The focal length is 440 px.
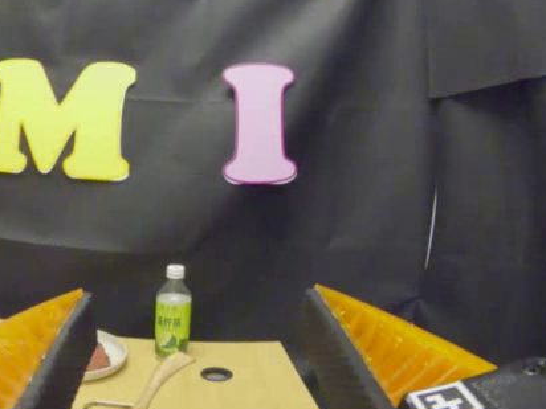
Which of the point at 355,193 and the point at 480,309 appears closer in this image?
the point at 480,309

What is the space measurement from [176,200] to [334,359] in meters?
0.85

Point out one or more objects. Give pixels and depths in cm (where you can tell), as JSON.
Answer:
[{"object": "bottle", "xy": [171, 330], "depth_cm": 72.4}, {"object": "wooden spoon", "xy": [143, 393]}]

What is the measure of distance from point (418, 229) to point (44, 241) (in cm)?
90.8

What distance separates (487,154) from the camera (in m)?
0.88

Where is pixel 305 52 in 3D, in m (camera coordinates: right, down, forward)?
(0.088, -0.407, 0.969)

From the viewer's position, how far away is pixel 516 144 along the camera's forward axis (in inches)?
31.41

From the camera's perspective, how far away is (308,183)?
1.03 meters

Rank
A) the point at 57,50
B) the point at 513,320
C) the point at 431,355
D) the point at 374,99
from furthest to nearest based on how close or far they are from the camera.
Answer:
the point at 374,99 > the point at 57,50 > the point at 513,320 > the point at 431,355

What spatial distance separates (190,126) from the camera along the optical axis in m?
0.95

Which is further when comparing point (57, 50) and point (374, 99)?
point (374, 99)

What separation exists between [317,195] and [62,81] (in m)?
0.68

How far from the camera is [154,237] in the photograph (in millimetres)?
938

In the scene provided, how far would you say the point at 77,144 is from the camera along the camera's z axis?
89.4 centimetres

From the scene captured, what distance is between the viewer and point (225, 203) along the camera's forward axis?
3.188ft

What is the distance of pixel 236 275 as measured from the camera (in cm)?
101.0

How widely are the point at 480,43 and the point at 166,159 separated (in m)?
0.79

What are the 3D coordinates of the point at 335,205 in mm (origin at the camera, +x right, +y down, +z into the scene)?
(154, 7, 1045)
